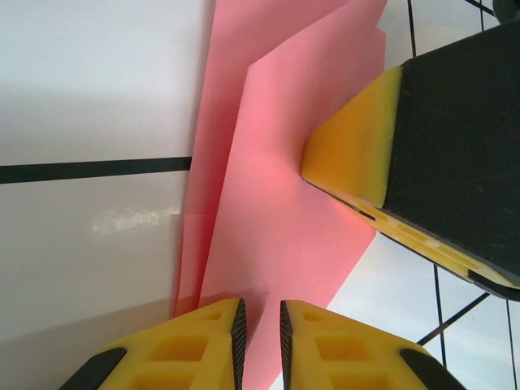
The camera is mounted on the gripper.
horizontal and vertical fingertip correction for the paper located at (288, 243): 0.3 in to the right, 0.3 in up
the white tile located at (101, 76) horizontal side vs hand: Left
remaining TCP advance to the paper located at (288, 243): 1.0 in
Wrist-cam up/down from the gripper axis toward the white tile located at (101, 76): Up
